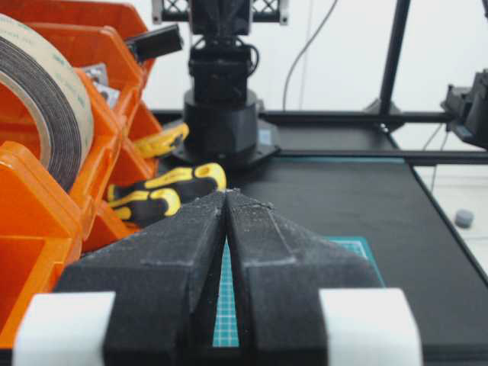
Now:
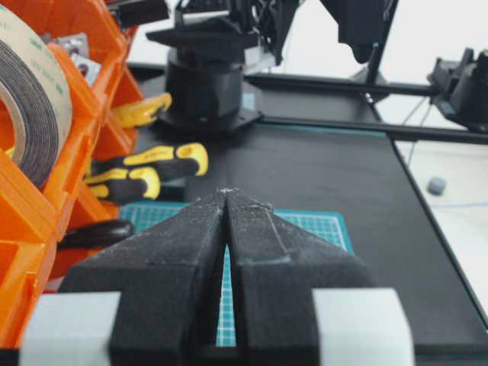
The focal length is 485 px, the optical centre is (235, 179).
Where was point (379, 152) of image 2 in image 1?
[398, 177]
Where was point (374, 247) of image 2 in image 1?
[401, 268]
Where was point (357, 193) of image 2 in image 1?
[379, 217]
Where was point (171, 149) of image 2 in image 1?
[190, 169]
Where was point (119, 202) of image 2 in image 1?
[141, 224]
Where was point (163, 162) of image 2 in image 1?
[182, 183]
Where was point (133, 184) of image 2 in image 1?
[154, 204]
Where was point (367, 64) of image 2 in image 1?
[379, 95]
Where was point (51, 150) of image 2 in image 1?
[75, 157]
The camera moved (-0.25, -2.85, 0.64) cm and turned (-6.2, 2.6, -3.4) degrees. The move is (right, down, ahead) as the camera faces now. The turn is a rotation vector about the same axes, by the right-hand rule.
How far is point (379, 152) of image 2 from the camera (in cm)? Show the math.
Same point in image 1: (398, 177)
Lens distortion: small
Without the rotation = (398, 177) rotated by (6.2, -2.6, 3.4) degrees = (376, 134)
Shift in y = 134 - 152 = -18 px
Pixels from centre = 134 - 179 = -45 px
Depth = (focal length × move down - pixels from centre × move ahead) / shift = (485 × (-2.85) - (-45) × 0.64) / (-18) = (-1382.25 - (-28.8)) / (-18) = -1353.45 / (-18) = 75.2 cm
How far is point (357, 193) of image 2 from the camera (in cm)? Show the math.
Same point in image 1: (379, 217)
Lens distortion: small
Without the rotation = (379, 217) rotated by (6.2, -2.6, 3.4) degrees = (354, 172)
Shift in y = 172 - 193 = -21 px
Pixels from centre = 172 - 179 = -7 px
Depth = (focal length × move down - pixels from centre × move ahead) / shift = (485 × (-2.85) - (-7) × 0.64) / (-21) = (-1382.25 - (-4.48)) / (-21) = -1377.77 / (-21) = 65.6 cm
